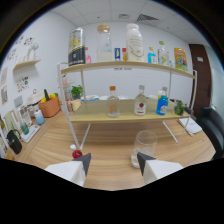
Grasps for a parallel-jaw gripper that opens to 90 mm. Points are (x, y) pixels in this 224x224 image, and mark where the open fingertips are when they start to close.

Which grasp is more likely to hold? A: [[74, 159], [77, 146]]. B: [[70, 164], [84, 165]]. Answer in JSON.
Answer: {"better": "A", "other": "misses"}

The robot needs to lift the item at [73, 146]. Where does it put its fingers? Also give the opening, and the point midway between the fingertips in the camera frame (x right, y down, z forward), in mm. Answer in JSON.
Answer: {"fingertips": [[67, 152], [84, 152]], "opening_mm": 61, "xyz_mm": [-124, 136, 257]}

